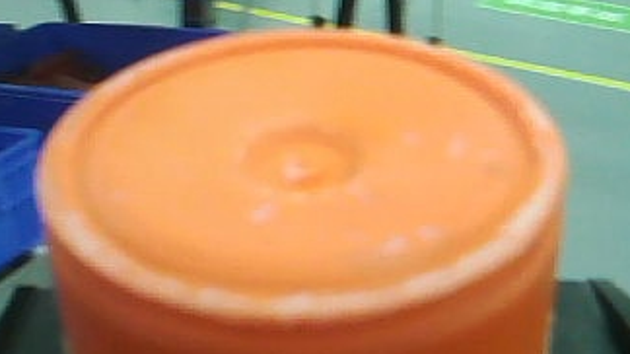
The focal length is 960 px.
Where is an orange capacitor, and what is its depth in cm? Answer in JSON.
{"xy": [302, 310], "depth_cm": 6.9}
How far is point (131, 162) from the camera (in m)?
0.08
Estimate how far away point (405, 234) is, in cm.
7.4
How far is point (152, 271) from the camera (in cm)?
7.2
